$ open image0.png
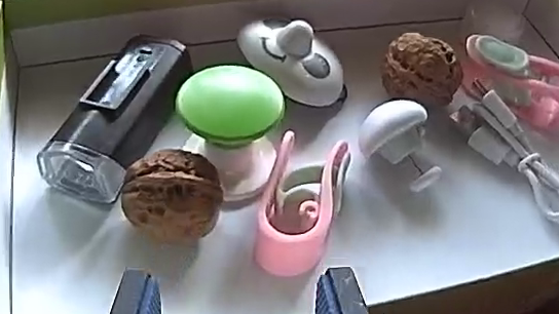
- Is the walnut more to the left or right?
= left
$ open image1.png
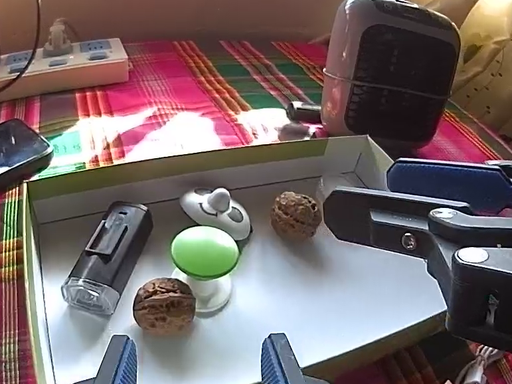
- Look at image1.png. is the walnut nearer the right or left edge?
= left
